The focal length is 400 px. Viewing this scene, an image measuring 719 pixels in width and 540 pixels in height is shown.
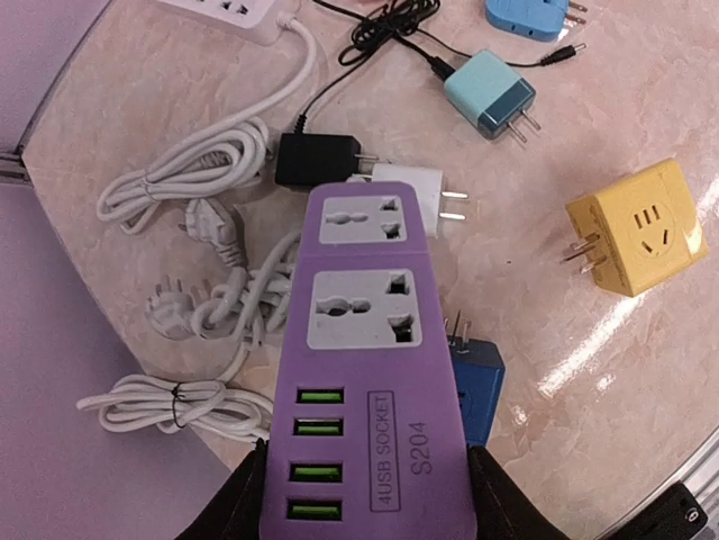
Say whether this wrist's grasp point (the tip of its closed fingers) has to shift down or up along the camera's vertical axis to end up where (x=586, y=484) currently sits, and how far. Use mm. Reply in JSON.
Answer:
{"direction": "down", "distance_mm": 109}

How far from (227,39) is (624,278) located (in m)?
0.333

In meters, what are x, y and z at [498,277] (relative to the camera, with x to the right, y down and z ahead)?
(0.088, 0.004, 0.245)

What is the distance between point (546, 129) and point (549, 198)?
0.151 feet

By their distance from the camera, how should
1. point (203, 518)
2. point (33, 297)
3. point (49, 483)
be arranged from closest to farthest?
point (203, 518), point (49, 483), point (33, 297)

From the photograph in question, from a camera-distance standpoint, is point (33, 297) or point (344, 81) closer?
point (344, 81)

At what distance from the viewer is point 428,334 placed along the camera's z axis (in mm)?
105

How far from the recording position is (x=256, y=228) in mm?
280

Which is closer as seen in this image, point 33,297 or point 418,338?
point 418,338

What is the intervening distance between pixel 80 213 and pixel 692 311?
53.5cm

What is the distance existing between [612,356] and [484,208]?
0.135 meters

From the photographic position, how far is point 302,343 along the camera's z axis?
105 mm

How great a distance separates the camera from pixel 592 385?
232 mm

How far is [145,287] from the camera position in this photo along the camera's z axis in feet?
1.014

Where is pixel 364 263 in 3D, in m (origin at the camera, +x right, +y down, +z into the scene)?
(0.001, -0.002, 0.122)

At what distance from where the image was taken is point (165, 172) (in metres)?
0.257

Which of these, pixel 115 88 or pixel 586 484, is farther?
pixel 115 88

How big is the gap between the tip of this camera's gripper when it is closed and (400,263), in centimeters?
6.0

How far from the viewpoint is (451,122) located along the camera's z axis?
0.804 ft

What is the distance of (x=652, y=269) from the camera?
0.554 feet

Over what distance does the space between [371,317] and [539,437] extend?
0.209 m

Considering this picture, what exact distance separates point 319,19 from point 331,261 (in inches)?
9.21

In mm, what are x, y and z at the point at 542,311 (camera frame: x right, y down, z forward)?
(118, 26, 239)

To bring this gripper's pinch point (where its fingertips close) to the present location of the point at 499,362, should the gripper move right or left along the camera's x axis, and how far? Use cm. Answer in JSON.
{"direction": "right", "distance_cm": 7.3}

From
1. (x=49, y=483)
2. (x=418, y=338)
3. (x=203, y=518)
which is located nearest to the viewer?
(x=203, y=518)

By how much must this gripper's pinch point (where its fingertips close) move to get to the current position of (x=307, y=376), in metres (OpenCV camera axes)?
(-0.015, -0.024, 0.004)

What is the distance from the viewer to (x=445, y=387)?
9.5 cm
